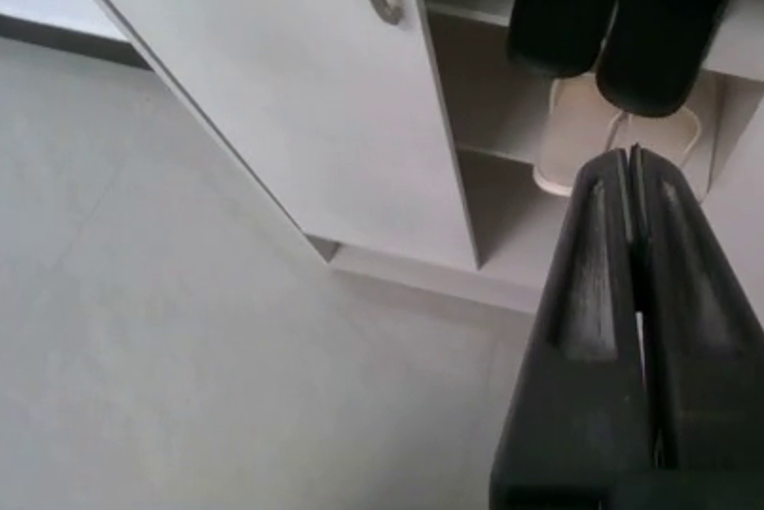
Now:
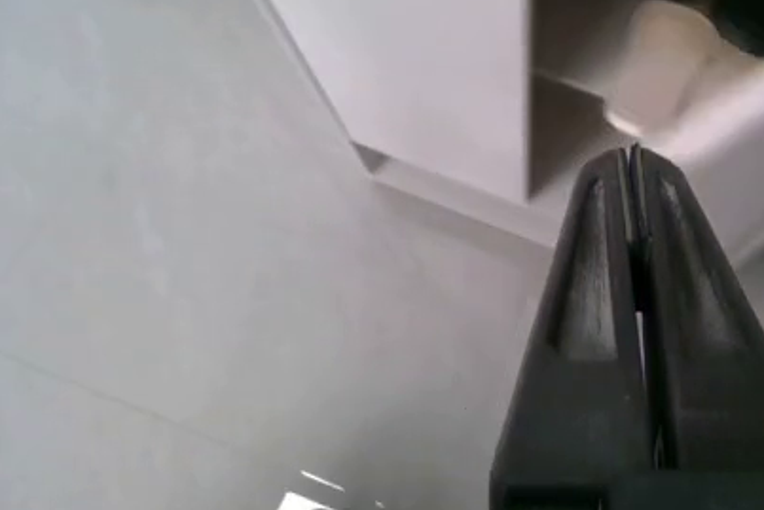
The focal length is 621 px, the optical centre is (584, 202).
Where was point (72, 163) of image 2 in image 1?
[27, 291]
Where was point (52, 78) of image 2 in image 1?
[0, 210]
